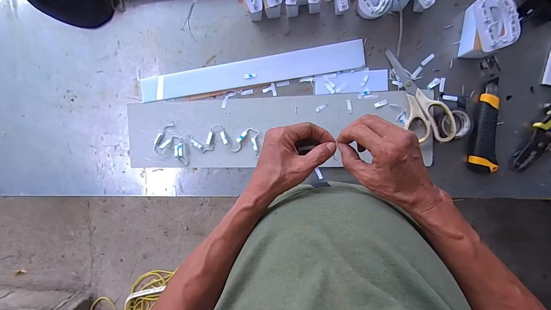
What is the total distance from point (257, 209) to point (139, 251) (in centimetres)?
139.6

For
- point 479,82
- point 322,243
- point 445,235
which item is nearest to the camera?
point 322,243

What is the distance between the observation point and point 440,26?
44.7 centimetres

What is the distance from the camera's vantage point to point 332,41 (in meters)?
0.474

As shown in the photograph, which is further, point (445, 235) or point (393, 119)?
point (393, 119)

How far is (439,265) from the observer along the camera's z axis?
26.9cm

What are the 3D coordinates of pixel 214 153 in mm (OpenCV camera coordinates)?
(-125, -3, 512)

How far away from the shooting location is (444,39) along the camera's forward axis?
44.8 cm

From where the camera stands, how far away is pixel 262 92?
0.496 meters

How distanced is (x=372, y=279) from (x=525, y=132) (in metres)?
0.426

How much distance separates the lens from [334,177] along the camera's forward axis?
49.1 cm

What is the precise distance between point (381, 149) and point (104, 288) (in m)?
1.780

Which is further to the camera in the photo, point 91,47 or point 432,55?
point 91,47

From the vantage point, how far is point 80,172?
0.557 metres

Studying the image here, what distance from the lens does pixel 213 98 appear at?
0.509m

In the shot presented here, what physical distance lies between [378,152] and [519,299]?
0.211 m

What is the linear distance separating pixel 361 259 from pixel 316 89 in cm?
32.8

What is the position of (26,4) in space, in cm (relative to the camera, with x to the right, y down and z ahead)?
(-56.4, -34.2, 56.2)

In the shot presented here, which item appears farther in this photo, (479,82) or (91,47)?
(91,47)

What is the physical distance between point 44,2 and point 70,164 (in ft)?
1.116

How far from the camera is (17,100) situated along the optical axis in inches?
22.31

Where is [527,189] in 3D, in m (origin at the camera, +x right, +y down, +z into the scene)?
(0.452, 0.062, 0.444)

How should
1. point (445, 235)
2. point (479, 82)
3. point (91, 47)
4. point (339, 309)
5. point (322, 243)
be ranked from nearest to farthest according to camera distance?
point (339, 309) → point (322, 243) → point (445, 235) → point (479, 82) → point (91, 47)
